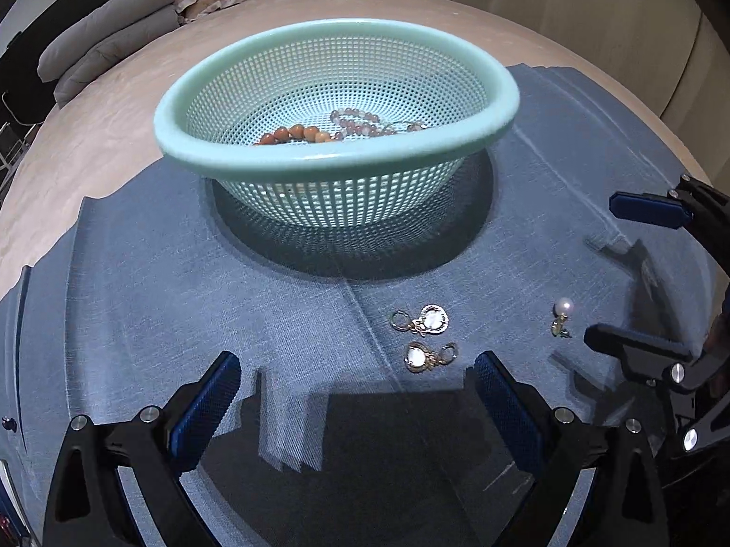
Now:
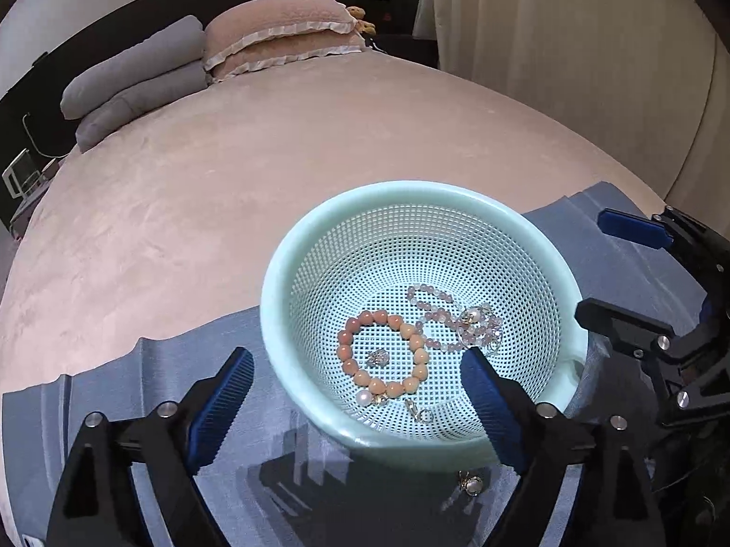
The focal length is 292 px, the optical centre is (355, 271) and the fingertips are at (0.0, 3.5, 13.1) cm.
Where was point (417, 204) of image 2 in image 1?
[337, 36]
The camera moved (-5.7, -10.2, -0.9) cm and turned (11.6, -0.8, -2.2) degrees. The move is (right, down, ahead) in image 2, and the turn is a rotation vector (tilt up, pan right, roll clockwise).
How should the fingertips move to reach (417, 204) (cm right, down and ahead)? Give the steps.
Same point in image 1: (337, 36)
Lens distortion: too large to triangulate
Estimated depth: about 23.1 cm
Right of the camera: about 5.1 cm
Down from the camera: about -5.5 cm
Offset = (right, down, depth) - fingertips = (5.1, -5.5, 23.1) - (0.0, 3.5, 13.1) = (5.1, -9.0, 10.0) cm
Would the fingertips close on that exact spot? no
